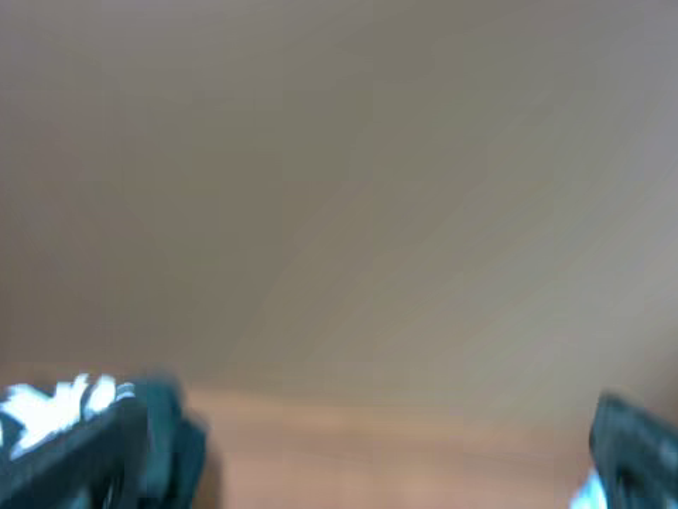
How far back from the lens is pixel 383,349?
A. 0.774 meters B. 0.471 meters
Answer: A
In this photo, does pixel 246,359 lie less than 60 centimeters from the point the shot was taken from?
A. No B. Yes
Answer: A
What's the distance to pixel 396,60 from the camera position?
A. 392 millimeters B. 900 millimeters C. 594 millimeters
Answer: C
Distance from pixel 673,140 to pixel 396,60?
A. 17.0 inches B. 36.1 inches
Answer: A
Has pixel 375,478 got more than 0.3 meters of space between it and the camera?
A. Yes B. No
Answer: A
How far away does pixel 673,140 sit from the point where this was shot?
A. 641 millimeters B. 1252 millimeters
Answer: A
